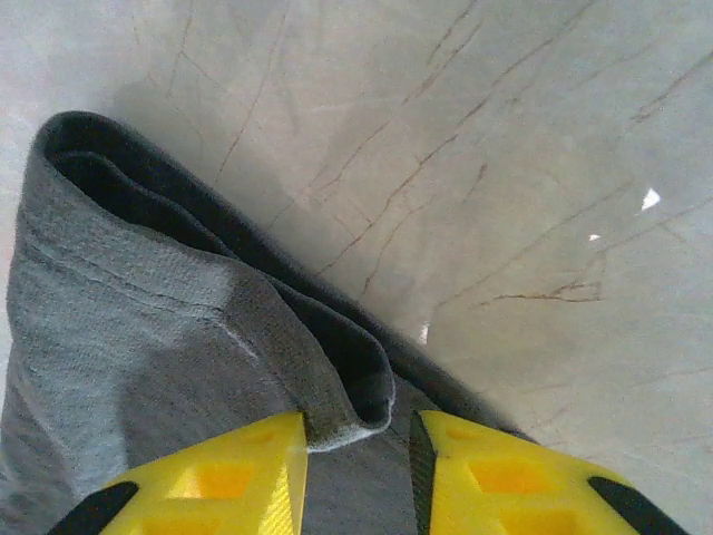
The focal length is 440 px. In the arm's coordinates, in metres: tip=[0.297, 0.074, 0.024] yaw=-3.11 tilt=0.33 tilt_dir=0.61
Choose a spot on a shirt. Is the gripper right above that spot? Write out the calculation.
Shirt: at (134, 323)
Going straight down, the gripper lands at: (358, 434)
Error right in the image ≈ -0.054 m
Error up in the image ≈ 0.016 m
Image right, in the arm's axes = (cos(yaw), sin(yaw)) = (cos(-3.11), sin(-3.11)) = (-1.000, -0.032)
Image up, in the arm's axes = (-sin(yaw), cos(yaw)) = (0.032, -1.000)
Move = error right × image right + error up × image up = -0.054 × (-1.000, -0.032) + 0.016 × (0.032, -1.000) = (0.055, -0.014) m
Goal = tip + move = (0.297, 0.074) + (0.055, -0.014) = (0.352, 0.060) m
Length of the move = √(0.055² + (-0.014)²) = 0.057 m
Lined up (within 0.02 m)? 0.057 ≥ 0.02, so no
